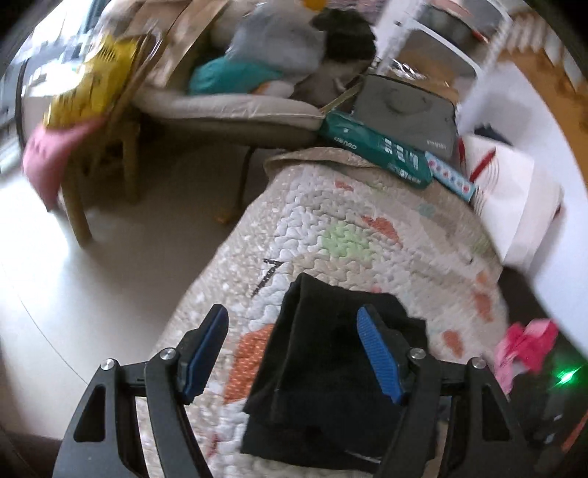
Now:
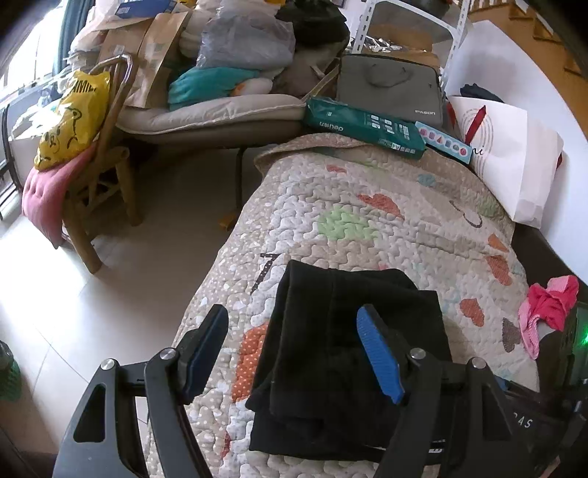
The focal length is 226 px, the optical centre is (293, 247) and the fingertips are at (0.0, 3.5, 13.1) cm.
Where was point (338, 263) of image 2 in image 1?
[338, 280]
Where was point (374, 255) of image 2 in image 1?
[371, 277]
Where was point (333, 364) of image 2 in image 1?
[331, 376]
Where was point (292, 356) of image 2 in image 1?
[295, 366]
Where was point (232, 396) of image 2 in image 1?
[224, 397]
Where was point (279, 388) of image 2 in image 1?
[281, 396]
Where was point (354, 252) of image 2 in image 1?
[354, 272]
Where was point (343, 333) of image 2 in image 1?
[342, 349]
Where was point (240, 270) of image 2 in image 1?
[242, 272]
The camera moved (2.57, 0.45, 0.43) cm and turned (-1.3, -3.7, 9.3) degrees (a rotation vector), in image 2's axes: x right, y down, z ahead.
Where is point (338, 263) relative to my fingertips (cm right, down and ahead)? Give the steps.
Same point in image 1: (338, 280)
Lens distortion: small
With the camera's turn undone = (338, 280) rotated by (1.3, 3.7, -9.3) degrees = (358, 266)
Parallax in x = 358 - 338 = 20 px
Pixels from centre = 358 - 293 = 65 px
Depth = (focal length * move right - pixels from centre * move ahead) / parallax = (226 * 2.57 - 65 * 0.43) / 20 = (580.82 - 27.95) / 20 = 552.87 / 20 = 27.6 cm
Right of the camera = (x - centre x) * depth / focal length = (338 - 293) * 27.6 / 226 = 5.5 cm
Down from the camera = (y - centre y) * depth / focal length = (263 - 247) * 27.6 / 226 = 2.0 cm
Offset = (right, down, depth) - fingertips = (5.5, 2.0, 27.6) - (0.0, 3.5, 13.1) = (5.5, -1.5, 14.5) cm
Is that point where the fingertips would close? no
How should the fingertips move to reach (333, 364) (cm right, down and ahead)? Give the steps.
Same point in image 1: (331, 376)
Lens distortion: too large to triangulate
Depth ~ 14.0 cm
Right of the camera ~ 2.8 cm
Down from the camera ~ 8.1 cm
Offset = (right, down, depth) - fingertips = (2.8, 8.1, 14.0) - (0.0, 3.5, 13.1) = (2.8, 4.6, 0.9) cm
Is that point where the fingertips would close? no
